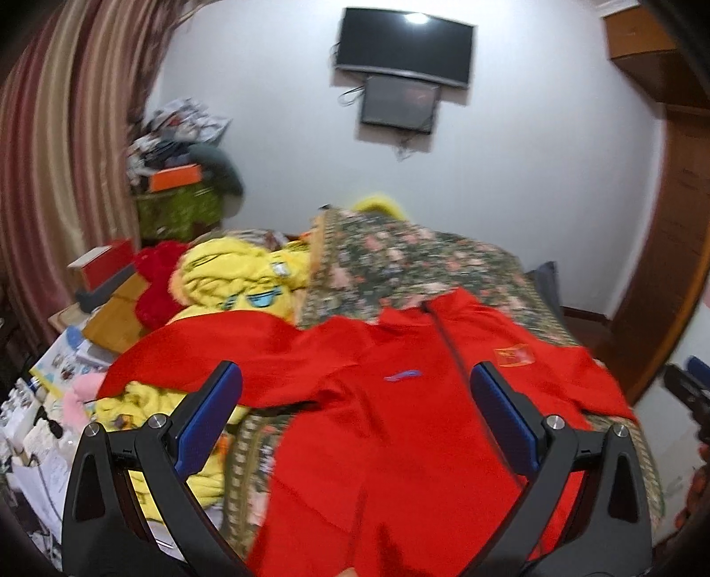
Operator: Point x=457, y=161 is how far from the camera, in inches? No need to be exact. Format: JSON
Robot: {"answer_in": 52}
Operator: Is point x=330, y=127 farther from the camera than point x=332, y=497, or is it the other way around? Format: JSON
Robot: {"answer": "point x=330, y=127"}
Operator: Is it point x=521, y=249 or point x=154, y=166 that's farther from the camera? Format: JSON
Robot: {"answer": "point x=521, y=249"}
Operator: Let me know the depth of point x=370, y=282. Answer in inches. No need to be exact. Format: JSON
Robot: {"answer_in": 27}
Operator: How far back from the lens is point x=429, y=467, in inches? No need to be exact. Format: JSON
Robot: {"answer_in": 9}
